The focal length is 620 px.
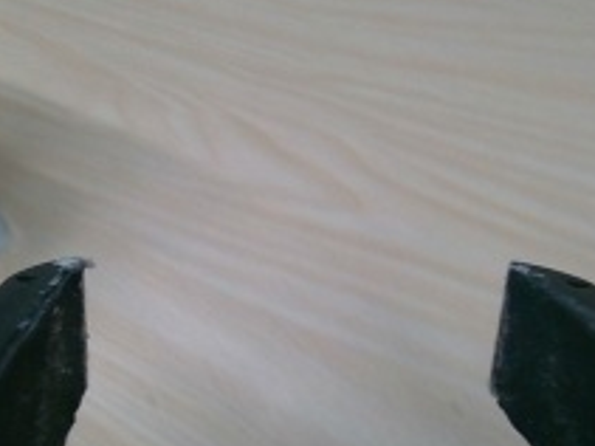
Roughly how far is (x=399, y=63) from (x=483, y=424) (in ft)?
0.510

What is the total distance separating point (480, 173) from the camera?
0.697 ft

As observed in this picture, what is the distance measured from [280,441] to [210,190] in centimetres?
9.4

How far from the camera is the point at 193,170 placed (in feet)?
0.722

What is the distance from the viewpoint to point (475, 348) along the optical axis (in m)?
0.167

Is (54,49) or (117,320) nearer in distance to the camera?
(117,320)

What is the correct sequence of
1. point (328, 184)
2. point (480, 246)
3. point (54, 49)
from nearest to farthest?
point (480, 246)
point (328, 184)
point (54, 49)

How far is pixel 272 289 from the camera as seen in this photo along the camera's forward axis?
0.599ft

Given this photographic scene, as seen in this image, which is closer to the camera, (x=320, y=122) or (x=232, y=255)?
(x=232, y=255)

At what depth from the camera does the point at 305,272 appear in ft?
0.612

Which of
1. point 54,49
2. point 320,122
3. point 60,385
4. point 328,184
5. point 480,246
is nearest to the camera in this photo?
point 60,385

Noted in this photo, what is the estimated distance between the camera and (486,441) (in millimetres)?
149

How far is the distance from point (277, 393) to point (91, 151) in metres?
0.125

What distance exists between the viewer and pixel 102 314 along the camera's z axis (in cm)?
17.8

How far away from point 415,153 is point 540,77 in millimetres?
65

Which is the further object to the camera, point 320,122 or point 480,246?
point 320,122

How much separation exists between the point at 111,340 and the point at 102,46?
164 mm

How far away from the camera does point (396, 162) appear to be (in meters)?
0.218

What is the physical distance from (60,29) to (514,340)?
0.272 m

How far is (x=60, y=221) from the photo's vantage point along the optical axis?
20.5cm

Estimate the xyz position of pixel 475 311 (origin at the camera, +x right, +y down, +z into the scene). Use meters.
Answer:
(0.048, 0.025, 0.175)

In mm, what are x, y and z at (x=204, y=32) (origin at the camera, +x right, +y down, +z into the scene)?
(-44, -88, 284)

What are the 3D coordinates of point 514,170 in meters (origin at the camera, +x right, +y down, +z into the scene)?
(0.071, -0.017, 0.212)
